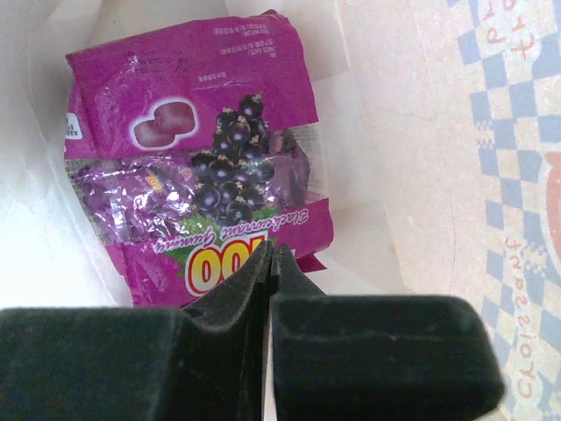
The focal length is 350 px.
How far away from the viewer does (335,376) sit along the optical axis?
0.03 m

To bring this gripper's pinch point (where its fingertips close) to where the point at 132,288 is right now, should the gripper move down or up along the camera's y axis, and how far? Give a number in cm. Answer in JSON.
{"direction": "down", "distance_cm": 2.9}

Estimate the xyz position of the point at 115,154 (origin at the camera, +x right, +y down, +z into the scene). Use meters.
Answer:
(-0.092, -0.028, 0.183)

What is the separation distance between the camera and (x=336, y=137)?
25.0 cm

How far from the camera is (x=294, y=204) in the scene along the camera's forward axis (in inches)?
8.57

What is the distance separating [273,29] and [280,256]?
0.468ft

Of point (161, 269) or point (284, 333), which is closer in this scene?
point (284, 333)

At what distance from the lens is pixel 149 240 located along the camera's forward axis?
19.3 cm

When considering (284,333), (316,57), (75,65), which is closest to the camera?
(284,333)

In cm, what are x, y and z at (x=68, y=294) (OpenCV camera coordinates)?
(-13.4, 5.3, 20.9)

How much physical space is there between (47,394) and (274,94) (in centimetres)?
19.2

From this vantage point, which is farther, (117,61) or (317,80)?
(317,80)

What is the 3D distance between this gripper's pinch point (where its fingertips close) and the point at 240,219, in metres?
0.06

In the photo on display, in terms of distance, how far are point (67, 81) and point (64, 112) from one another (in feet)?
0.06

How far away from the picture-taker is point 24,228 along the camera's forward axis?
19.5cm

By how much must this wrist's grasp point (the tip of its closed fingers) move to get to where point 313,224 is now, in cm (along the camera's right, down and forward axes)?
(2.0, -0.7, 7.2)

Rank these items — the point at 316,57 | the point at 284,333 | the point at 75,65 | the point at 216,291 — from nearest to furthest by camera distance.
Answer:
the point at 284,333 → the point at 216,291 → the point at 75,65 → the point at 316,57

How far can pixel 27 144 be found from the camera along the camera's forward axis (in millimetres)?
195

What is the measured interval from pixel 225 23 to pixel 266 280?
0.16 metres

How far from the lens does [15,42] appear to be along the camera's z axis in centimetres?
19.0

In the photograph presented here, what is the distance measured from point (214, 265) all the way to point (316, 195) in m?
0.08

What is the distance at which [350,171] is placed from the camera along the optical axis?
0.26m

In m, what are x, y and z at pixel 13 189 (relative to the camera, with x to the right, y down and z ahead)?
(-0.154, -0.011, 0.191)

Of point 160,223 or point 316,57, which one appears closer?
point 160,223

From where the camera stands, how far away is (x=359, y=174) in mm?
261

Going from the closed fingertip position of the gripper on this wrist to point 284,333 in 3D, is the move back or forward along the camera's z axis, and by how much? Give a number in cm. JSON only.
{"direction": "back", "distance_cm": 11.7}

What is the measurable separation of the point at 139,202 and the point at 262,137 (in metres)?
0.08
